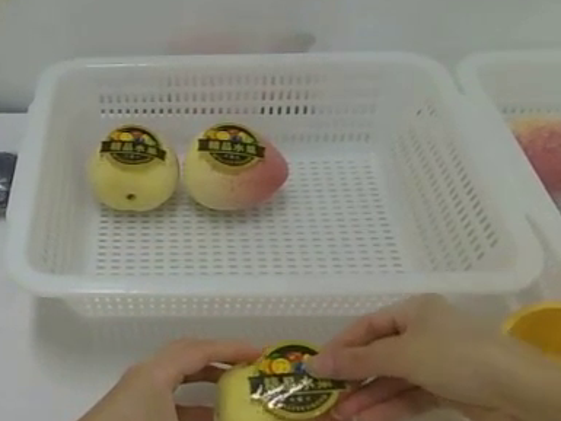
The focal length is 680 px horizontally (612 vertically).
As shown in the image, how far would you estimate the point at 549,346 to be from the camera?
0.511m

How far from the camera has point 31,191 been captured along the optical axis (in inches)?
18.53

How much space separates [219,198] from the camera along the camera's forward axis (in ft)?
1.853

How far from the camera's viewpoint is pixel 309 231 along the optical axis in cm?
61.0

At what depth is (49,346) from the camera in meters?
0.501

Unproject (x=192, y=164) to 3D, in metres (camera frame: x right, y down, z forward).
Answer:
(-0.073, -0.042, 0.562)

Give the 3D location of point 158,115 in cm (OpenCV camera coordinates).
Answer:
(-11.3, -9.7, 62.2)

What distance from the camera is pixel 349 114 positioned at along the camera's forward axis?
65.9cm

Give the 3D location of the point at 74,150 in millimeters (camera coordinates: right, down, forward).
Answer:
(-182, -59, 585)

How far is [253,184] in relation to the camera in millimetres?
564

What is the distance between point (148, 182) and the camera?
1.830 ft

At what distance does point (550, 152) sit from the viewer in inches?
23.66
